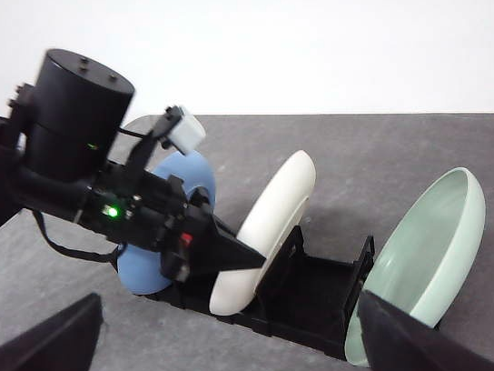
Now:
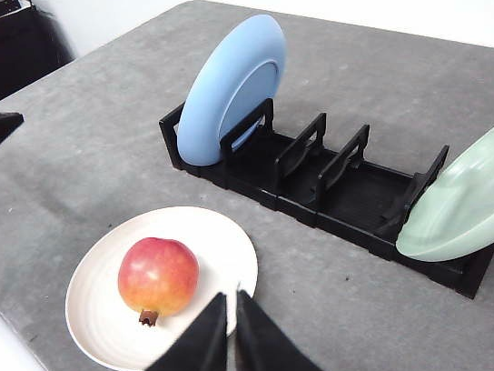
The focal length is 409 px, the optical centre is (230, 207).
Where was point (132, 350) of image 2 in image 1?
out of view
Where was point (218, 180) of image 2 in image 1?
[175, 301]
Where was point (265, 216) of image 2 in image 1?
[224, 332]
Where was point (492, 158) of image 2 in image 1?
[415, 240]
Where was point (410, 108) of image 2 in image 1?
[345, 190]
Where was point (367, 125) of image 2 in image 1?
[297, 227]
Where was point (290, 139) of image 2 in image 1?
hidden
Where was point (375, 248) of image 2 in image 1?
[330, 351]
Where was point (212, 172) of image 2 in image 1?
[167, 294]
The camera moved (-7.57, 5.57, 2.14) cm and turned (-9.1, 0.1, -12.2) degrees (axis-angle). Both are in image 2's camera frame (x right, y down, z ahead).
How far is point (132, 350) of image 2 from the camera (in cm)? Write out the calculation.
Match in image 1: out of view, so can't triangulate
Estimated depth ≈ 39.5 cm
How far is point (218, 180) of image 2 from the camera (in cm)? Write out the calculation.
Match in image 1: (175, 301)
Lens distortion: small
Corrected for the turn = (175, 301) rotated by (9.1, -0.1, 12.2) degrees = (164, 222)
Shift in x = 164 - 218 = -54 px
Pixels from centre = 164 - 230 = -66 px
Depth = (focal length · move right - pixels from centre · move ahead) / shift = (409 · (-7.57) - (-66) · 2.14) / (-54) = (-3096.13 - (-141.24)) / (-54) = -2954.89 / (-54) = 54.7 cm
